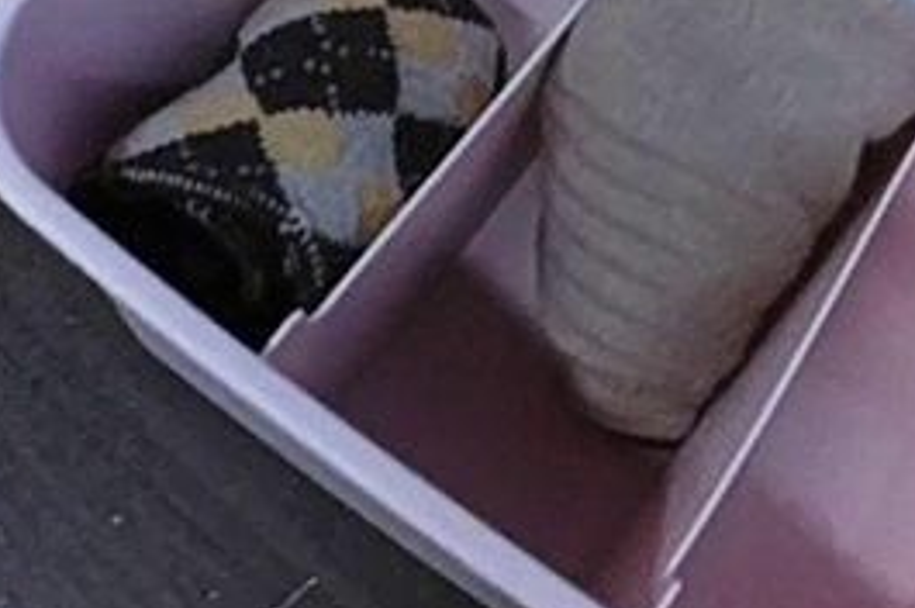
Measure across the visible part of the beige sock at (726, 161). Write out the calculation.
Real size ~ 5.1 cm
Endpoints: (567, 44), (820, 230)
Size in pixels = sqrt((820 - 567)**2 + (230 - 44)**2) = 314 px
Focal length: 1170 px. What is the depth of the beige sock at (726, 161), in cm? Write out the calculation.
Distance from the camera = focal length * real size / size in pixels = 1170 * 5.1 / 314 = 19.0 cm
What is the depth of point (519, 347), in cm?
23.4
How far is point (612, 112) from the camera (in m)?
0.183
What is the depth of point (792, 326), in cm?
18.1
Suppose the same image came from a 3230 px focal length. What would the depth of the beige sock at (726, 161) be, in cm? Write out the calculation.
Distance from the camera = focal length * real size / size in pixels = 3230 * 5.1 / 314 = 52.5 cm
